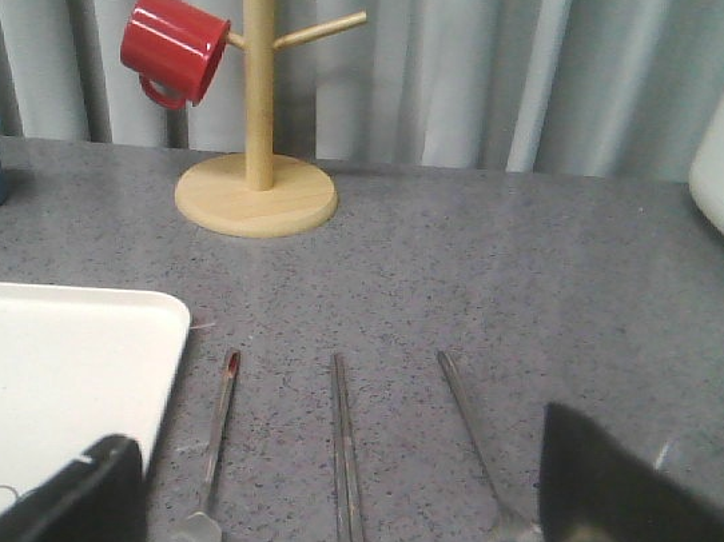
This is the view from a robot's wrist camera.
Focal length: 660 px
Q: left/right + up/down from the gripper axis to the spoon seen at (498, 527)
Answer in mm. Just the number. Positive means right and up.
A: (+81, -162)
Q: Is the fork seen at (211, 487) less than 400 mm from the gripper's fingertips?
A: yes
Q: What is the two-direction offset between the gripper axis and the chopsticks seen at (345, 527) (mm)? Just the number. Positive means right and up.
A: (+2, -158)
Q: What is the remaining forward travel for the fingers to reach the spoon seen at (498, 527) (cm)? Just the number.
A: 18
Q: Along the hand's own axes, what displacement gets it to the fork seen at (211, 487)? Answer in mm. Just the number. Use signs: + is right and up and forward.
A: (-70, -148, +196)
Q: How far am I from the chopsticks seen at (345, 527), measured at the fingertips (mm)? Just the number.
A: 236
